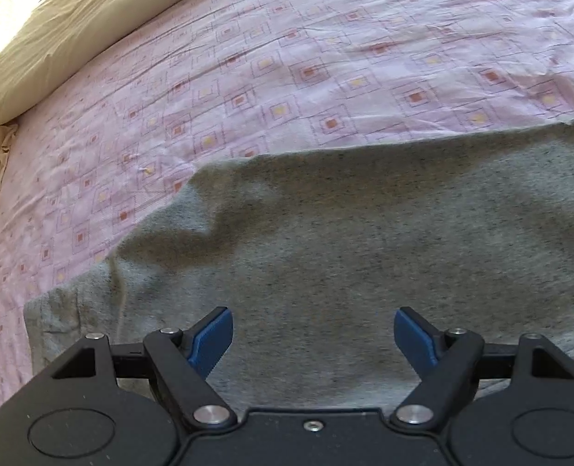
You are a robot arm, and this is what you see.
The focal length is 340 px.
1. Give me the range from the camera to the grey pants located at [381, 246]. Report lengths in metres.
0.228 metres
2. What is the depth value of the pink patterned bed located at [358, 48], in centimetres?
31.8 centimetres
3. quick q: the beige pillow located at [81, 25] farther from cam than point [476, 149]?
yes
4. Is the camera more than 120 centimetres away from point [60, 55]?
no
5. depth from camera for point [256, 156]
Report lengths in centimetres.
27.5 centimetres
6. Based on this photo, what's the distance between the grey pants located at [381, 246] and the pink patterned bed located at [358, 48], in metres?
0.223 metres
